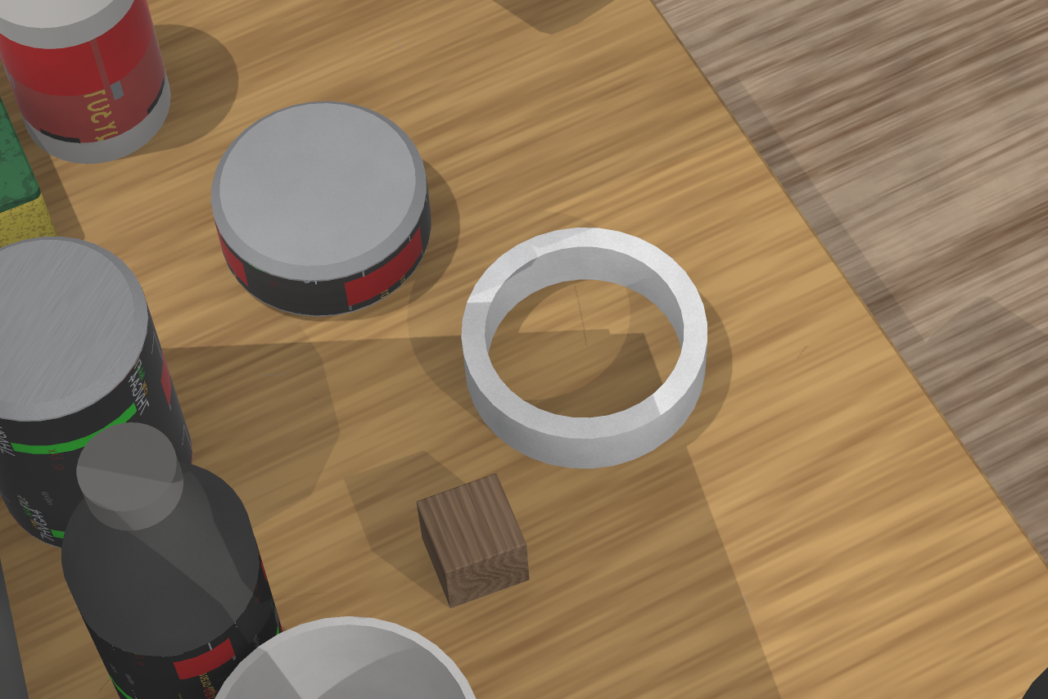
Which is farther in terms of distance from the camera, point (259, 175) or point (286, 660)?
point (259, 175)

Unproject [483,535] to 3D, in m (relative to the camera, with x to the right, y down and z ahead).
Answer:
(-0.015, 0.067, 0.869)

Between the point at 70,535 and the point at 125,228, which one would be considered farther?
the point at 125,228

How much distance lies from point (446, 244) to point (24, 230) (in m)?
0.17

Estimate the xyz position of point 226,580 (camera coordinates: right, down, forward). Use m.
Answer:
(-0.093, 0.072, 0.756)

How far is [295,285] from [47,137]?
135mm

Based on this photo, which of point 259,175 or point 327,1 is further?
point 327,1

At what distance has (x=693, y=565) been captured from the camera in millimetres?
895

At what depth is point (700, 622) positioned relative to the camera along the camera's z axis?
0.88 meters

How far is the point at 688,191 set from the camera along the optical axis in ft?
3.21

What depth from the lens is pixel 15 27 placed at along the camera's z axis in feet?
3.02

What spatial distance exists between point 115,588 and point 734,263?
32.0 centimetres

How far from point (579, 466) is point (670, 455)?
35 millimetres

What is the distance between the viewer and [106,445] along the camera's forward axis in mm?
725

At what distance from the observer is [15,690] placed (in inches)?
33.33

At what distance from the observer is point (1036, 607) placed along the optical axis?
88.1cm

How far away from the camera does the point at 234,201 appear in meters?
0.94
